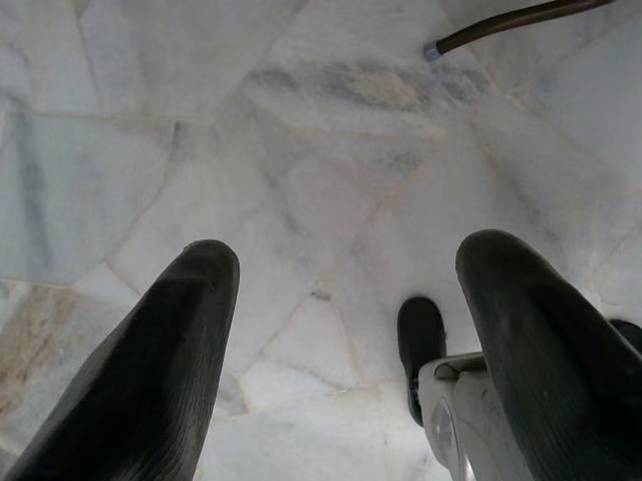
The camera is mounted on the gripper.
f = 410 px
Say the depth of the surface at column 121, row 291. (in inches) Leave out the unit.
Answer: 28.2
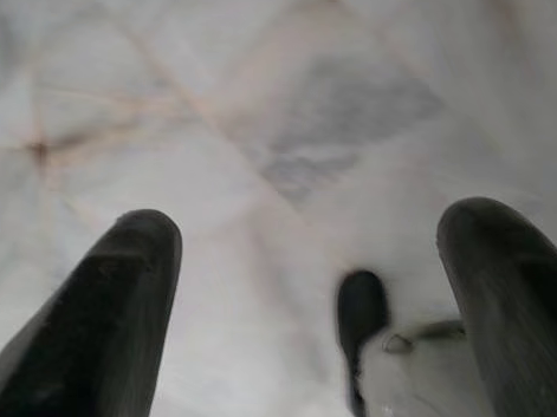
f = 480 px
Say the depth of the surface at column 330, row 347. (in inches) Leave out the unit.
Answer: 25.1
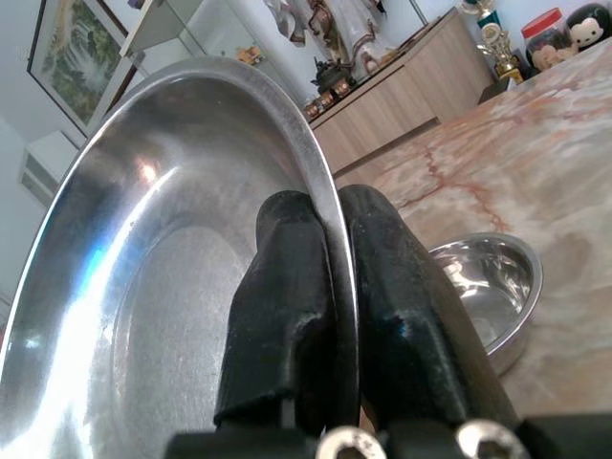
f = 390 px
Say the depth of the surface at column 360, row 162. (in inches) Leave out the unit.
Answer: 44.9
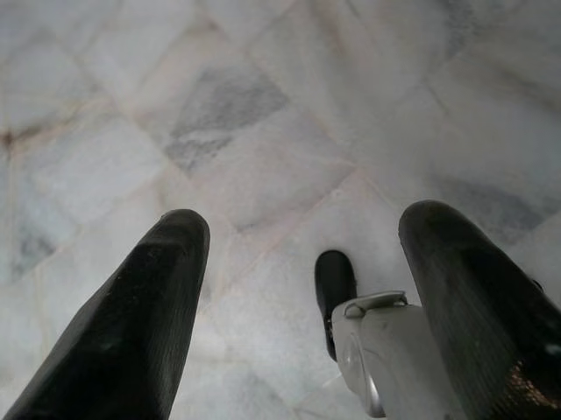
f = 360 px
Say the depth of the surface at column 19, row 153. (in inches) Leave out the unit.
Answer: 29.3
